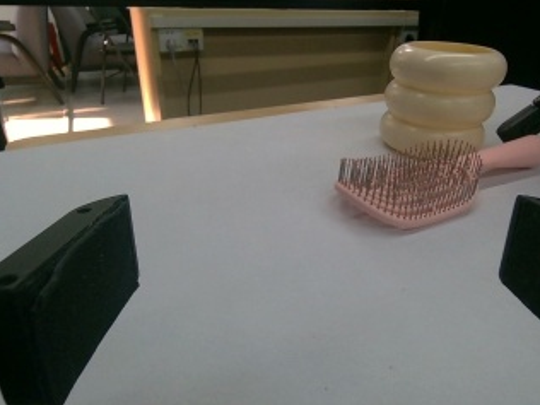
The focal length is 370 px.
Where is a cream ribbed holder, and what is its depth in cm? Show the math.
Pixel: (448, 74)
Edges: (385, 89), (495, 106)
Span in the image = sqrt((495 - 385)**2 + (106 - 89)**2) = 111 px
Actual span ~ 10.1 cm
Distance = focal length * actual span / span in the image = 370 * 10.1 / 111 = 33.7 cm
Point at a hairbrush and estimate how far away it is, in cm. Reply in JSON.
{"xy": [410, 187], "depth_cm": 27.0}
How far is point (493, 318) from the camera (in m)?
0.191
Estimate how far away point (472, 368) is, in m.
0.165
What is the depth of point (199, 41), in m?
1.483
